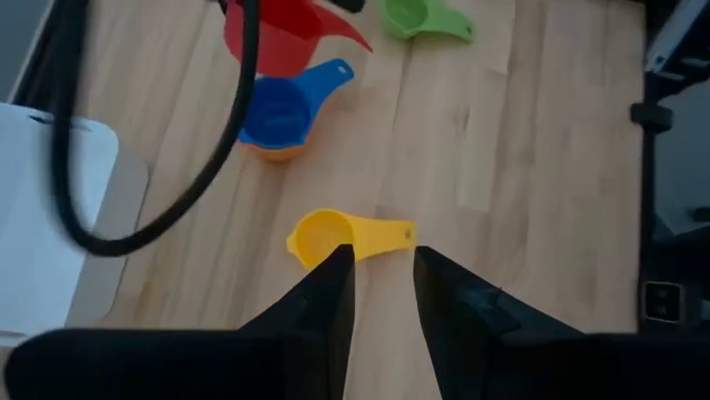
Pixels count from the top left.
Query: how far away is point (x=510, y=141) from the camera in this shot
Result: roughly 45.4 cm
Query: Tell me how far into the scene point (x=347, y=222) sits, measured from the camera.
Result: roughly 38.0 cm
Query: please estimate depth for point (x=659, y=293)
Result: roughly 40.6 cm
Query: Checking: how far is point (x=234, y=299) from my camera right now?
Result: roughly 38.3 cm
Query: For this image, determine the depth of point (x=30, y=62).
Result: roughly 39.2 cm
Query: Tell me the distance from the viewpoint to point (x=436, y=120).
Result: roughly 44.8 cm
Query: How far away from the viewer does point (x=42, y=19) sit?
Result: roughly 40.4 cm
